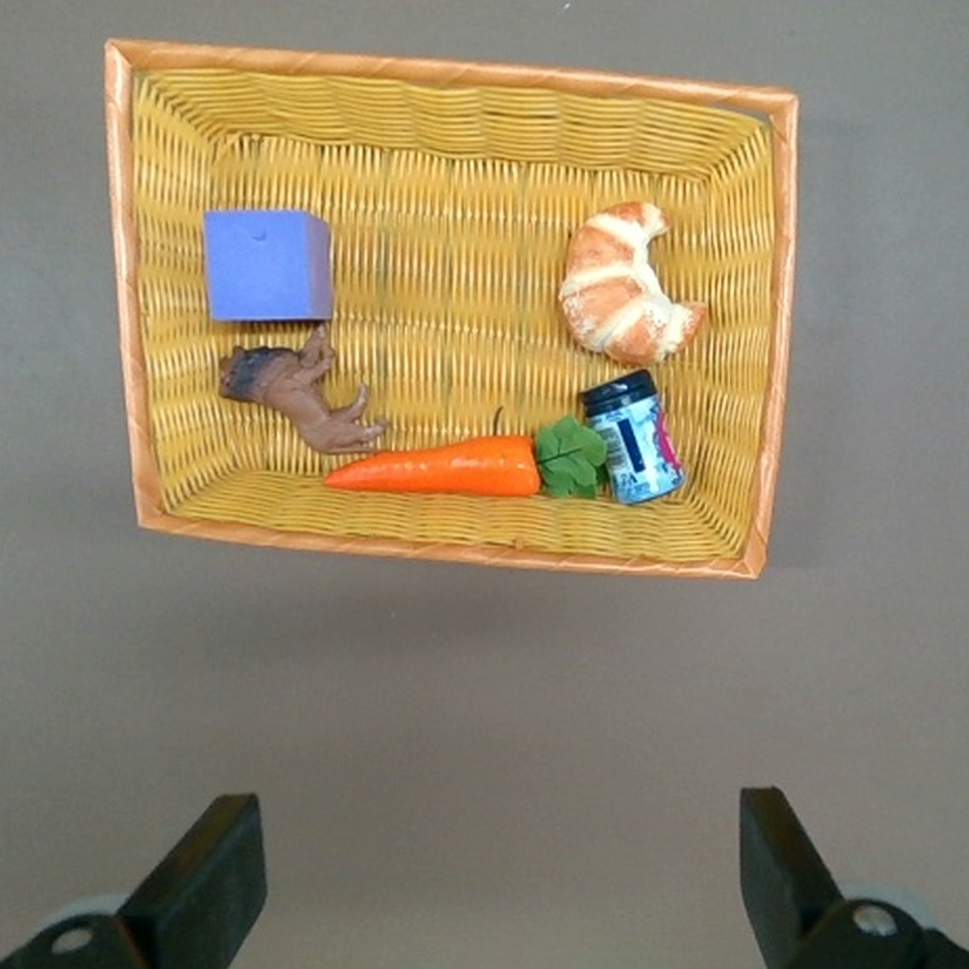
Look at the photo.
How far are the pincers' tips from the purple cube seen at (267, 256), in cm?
40.5cm
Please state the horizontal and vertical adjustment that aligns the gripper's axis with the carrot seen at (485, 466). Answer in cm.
3.3cm to the left / 4.3cm up
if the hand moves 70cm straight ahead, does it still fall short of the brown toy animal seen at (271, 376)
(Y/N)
N
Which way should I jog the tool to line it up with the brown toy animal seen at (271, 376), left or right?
Left
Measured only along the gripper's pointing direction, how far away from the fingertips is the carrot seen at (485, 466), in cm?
37.3cm
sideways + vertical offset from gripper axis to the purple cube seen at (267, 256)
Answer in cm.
15.7cm to the left / 16.9cm up
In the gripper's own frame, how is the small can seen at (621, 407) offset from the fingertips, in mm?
53mm to the right / 81mm up / 355mm forward
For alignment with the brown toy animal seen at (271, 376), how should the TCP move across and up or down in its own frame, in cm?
16.9cm to the left / 10.1cm up
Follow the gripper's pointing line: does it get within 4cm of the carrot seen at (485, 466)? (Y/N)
N
